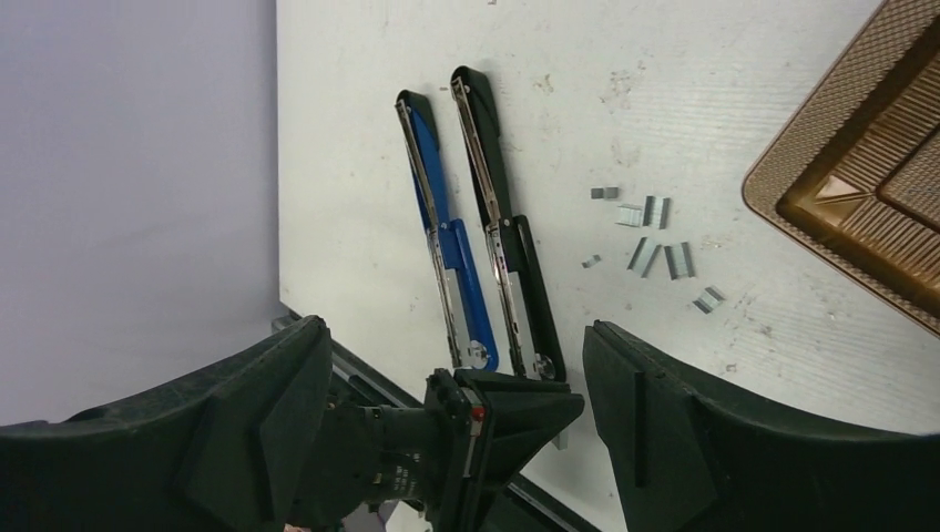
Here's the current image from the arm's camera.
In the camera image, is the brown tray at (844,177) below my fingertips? nope
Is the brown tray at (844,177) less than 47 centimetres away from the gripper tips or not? yep
